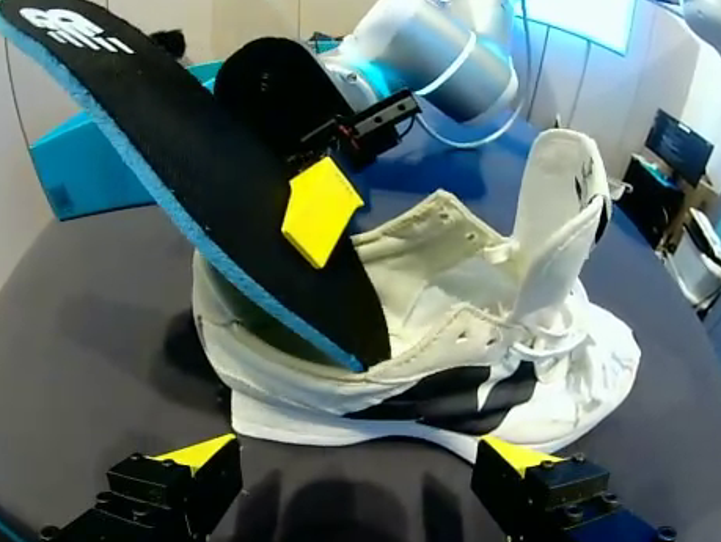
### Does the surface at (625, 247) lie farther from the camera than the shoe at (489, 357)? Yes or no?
Yes.

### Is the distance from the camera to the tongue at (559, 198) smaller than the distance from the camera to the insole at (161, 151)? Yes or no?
No.

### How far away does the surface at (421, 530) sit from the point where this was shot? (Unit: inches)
Roughly 5.5 inches.

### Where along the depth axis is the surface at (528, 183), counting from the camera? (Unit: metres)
Roughly 0.135 metres.

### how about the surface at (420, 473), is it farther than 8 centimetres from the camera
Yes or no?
Yes.

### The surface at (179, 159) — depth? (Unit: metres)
Roughly 0.079 metres.

